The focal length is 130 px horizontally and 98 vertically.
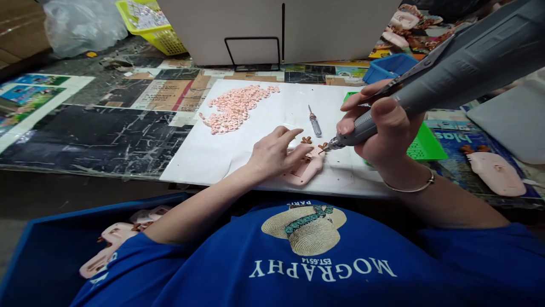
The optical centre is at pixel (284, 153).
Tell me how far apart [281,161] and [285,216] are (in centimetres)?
11.1

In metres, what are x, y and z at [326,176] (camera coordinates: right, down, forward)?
(0.086, 0.063, 0.275)

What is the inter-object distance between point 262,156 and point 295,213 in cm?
12.8

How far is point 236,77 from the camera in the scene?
16.48 inches

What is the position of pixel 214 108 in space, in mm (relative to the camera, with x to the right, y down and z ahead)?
(-187, -157, 357)

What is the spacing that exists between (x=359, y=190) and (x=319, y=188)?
7.9 centimetres

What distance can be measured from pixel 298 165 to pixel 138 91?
546 mm

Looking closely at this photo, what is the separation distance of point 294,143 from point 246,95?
0.228 m

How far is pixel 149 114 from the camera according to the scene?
0.354m

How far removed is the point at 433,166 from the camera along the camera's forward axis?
0.963ft

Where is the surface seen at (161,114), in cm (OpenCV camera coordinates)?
(-32.6, -13.4, 35.3)

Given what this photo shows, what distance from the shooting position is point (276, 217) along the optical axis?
200 mm

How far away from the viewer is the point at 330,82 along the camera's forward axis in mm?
414

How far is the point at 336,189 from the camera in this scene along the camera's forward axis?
0.266 m

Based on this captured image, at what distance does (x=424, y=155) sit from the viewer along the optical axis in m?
0.292

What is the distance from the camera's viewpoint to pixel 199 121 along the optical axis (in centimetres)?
33.7

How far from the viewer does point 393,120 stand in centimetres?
11.0

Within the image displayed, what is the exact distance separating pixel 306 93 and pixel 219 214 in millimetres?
433
